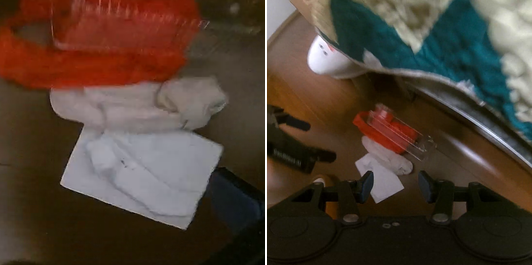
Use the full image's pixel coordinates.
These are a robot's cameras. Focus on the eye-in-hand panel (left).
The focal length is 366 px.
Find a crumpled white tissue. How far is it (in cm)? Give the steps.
Position in the image: (140, 106)
Endpoints: (59, 116), (228, 100)
Size in the image = sqrt((228 - 59)^2 + (116 - 100)^2) = 170 px
Real size ≈ 14.8 cm
Depth = focal length * real size / size in the image = 366 * 14.8 / 170 = 31.9 cm
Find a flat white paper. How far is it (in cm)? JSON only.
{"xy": [185, 158], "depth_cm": 31.5}
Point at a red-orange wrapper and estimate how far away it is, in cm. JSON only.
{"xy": [71, 63], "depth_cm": 28.0}
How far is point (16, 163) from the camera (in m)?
0.312
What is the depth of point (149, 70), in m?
0.297
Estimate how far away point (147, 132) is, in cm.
30.7
